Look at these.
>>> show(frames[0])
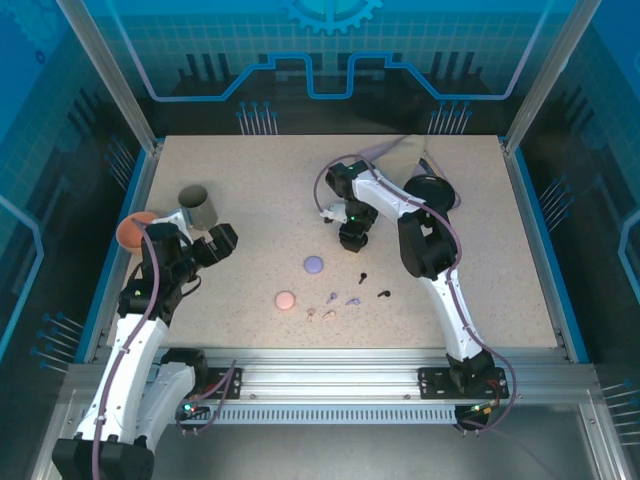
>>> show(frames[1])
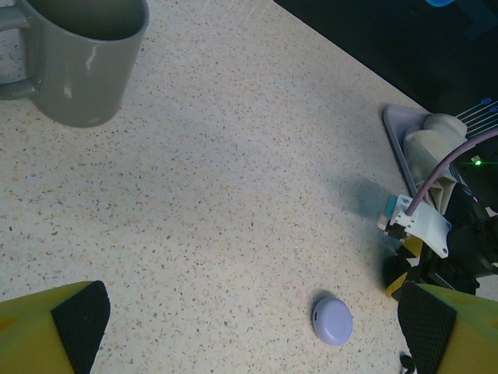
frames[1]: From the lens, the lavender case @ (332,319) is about 0.324 m away.
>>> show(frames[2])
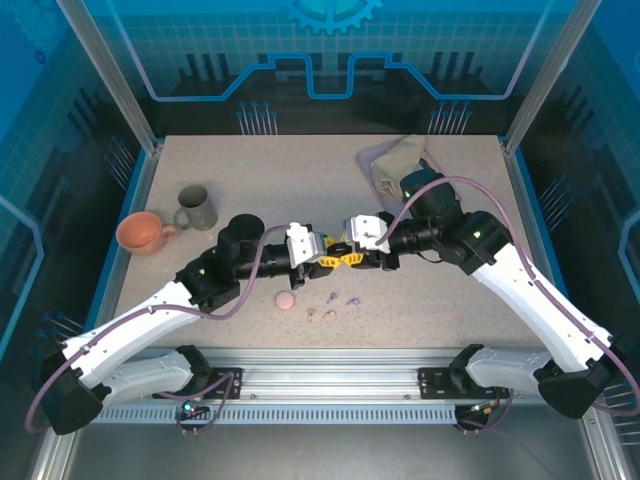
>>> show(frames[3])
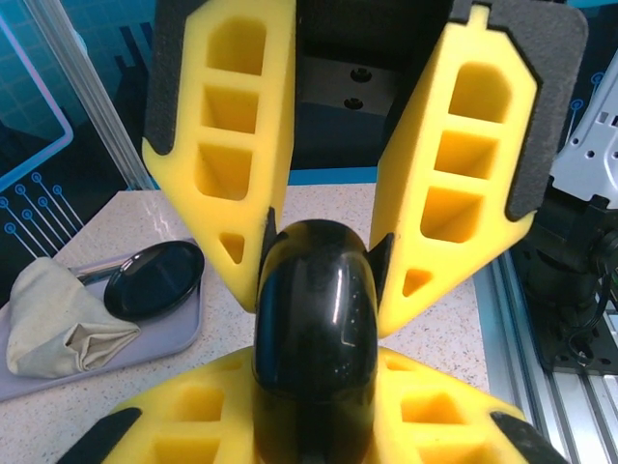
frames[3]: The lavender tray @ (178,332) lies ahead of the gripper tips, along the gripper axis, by 0.302 m.
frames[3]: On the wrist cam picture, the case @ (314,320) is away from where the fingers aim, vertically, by 0.036 m up.
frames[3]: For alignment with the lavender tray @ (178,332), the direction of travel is left.
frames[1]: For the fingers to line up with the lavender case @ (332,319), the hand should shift 0.086 m right.
